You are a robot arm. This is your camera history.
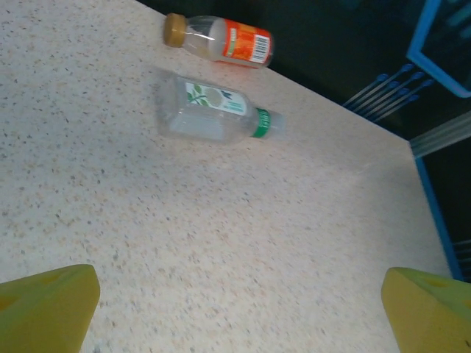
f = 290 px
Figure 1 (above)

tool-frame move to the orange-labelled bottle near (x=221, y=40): 1.0 in left; 2.4 in up; 14.2 in forward
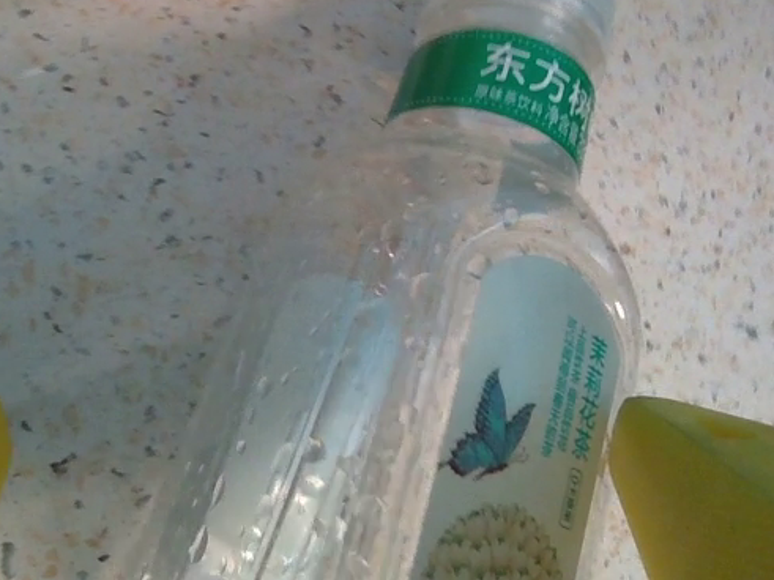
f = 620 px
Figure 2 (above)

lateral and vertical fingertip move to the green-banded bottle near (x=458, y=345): 0.8 in right; 0.6 in up
